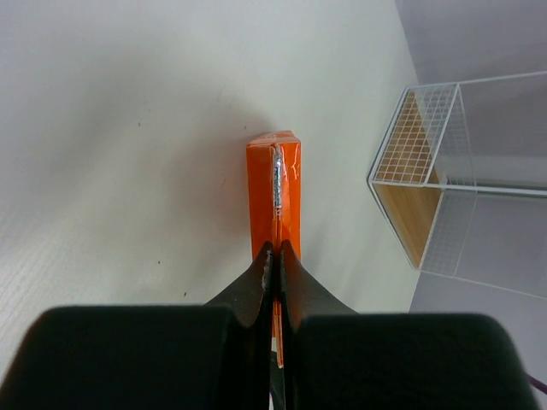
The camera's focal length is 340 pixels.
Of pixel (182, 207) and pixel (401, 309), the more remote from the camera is pixel (401, 309).
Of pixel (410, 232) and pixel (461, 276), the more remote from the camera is pixel (461, 276).
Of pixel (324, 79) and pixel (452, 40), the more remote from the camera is pixel (452, 40).
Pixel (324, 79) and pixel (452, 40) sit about 30.9 cm from each other.
